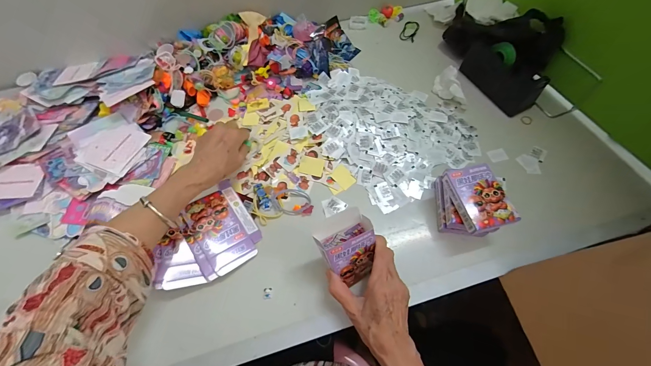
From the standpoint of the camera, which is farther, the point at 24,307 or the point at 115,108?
the point at 115,108

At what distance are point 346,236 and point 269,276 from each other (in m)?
0.135

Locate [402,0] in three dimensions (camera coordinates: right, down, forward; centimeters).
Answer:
(20.1, -47.7, 72.5)

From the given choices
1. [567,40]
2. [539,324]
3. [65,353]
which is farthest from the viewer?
[567,40]

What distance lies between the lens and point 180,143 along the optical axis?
50.3 centimetres

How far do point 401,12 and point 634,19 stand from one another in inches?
16.24

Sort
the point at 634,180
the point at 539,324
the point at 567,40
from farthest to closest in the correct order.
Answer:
the point at 567,40, the point at 634,180, the point at 539,324

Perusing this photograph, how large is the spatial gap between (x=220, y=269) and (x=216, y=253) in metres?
0.022

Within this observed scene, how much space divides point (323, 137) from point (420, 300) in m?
0.298

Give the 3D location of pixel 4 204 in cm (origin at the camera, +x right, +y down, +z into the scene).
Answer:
(-51.9, 3.5, 44.8)

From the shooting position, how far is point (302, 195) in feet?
1.507

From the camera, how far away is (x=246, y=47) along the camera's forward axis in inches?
22.67

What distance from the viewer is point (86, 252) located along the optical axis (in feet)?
0.878

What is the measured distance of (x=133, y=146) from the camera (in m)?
0.478

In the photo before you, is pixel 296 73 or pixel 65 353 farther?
pixel 296 73

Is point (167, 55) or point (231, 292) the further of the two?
point (167, 55)

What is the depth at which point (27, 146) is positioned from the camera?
483mm

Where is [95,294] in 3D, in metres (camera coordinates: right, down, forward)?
(-0.219, 0.106, 0.264)

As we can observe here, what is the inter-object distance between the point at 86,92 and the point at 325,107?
1.523 feet

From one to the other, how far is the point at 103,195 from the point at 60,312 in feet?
0.791

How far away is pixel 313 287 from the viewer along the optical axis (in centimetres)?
39.4

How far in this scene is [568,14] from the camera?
480 mm

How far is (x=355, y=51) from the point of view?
622 mm
